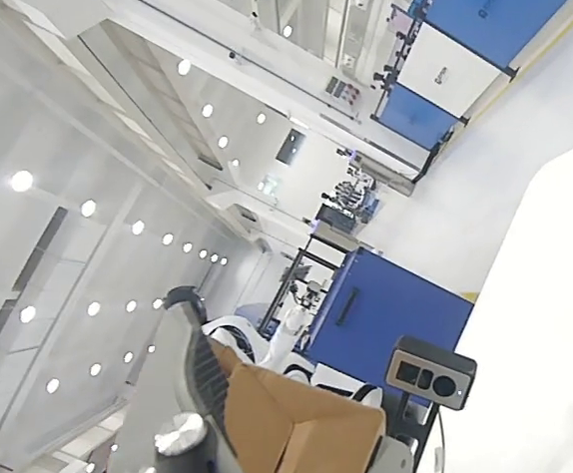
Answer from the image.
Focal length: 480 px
Give me the range from the camera to pixel (206, 445). I need it in mm. Roughly is fine. 83 millimeters.
quick q: pixel (73, 339) farther from cam than the carton @ (298, 440)? Yes.
camera to pixel (571, 219) distance pls
I need it in mm. Roughly is fine. 591 millimeters.
